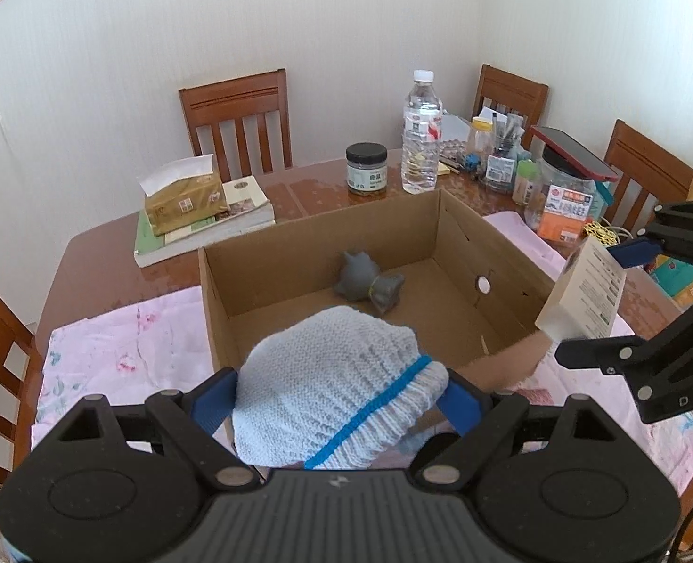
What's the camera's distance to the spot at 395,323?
about 38.6 centimetres
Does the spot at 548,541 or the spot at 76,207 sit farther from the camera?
the spot at 76,207
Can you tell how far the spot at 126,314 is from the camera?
about 39.4 centimetres
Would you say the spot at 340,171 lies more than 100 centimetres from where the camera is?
no
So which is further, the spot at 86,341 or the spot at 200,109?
the spot at 200,109
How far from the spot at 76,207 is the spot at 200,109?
about 64.5 centimetres
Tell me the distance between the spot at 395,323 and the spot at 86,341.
about 39.1 centimetres
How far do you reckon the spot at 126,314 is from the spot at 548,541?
about 47.9 centimetres
